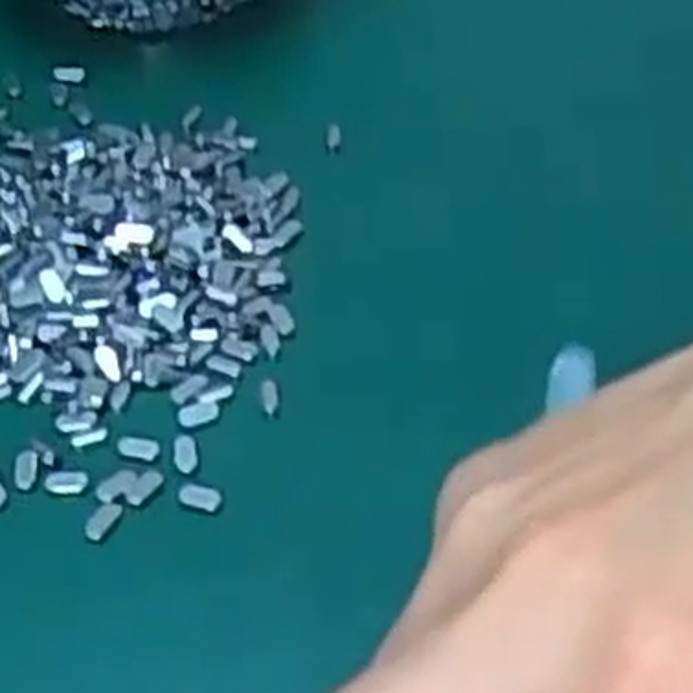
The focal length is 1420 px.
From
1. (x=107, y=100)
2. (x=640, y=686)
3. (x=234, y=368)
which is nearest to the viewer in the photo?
(x=640, y=686)

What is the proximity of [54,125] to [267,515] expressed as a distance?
12.2cm

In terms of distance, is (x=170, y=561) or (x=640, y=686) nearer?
(x=640, y=686)

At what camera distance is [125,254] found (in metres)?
0.294

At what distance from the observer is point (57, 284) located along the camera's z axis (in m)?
0.290

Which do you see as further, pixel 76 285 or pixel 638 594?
pixel 76 285

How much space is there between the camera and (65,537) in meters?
0.260

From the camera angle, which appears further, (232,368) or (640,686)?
(232,368)

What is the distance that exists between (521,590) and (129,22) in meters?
0.224

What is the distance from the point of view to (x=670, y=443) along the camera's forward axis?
19.4 centimetres

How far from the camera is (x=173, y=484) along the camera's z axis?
265 millimetres

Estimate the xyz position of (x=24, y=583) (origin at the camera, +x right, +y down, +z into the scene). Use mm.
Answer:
(-58, 42, 256)

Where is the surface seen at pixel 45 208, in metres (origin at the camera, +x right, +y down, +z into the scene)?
(-0.065, -0.030, 0.303)

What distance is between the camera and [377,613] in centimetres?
25.4

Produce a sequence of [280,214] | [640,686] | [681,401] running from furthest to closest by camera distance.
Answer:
1. [280,214]
2. [681,401]
3. [640,686]

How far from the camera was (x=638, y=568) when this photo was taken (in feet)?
0.567

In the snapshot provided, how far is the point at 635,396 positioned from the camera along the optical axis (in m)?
0.213

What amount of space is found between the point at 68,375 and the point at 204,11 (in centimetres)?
12.0

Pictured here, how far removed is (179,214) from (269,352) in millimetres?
38

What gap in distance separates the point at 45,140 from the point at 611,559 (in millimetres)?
198

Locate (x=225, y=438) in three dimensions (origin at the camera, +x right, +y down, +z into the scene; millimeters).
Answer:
(-23, 18, 273)

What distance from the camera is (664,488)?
185 mm
